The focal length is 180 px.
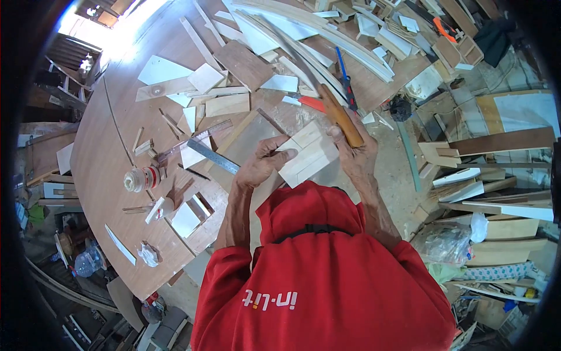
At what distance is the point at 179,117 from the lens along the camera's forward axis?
50.5 cm

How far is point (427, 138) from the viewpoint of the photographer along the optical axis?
1246mm

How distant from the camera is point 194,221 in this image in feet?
1.648

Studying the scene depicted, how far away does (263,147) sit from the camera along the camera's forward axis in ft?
1.100

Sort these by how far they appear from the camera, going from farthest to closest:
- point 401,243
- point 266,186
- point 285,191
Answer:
point 285,191, point 266,186, point 401,243

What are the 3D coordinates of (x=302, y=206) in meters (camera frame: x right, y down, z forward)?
(0.032, 0.062, 0.454)

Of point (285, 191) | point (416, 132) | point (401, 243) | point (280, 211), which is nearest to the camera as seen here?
point (401, 243)

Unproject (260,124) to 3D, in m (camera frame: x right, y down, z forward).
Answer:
(-0.086, -0.164, 0.490)

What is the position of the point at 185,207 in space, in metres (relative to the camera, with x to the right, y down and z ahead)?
(-0.331, 0.080, 0.494)

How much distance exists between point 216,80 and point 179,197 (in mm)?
410

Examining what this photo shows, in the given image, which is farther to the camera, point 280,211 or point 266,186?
point 266,186

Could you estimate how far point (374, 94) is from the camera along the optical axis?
1.581 feet

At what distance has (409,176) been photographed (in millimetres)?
1317

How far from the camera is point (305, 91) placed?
484mm

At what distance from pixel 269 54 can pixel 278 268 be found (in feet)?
1.910

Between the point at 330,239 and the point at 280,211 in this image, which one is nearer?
the point at 330,239

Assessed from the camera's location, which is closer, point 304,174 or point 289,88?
point 304,174

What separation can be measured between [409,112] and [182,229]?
1.626 meters

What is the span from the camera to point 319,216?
40.5cm

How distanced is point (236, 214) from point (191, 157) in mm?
292

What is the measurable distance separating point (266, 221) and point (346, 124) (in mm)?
318

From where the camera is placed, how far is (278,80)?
0.478 m

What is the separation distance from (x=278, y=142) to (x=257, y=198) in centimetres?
24.3
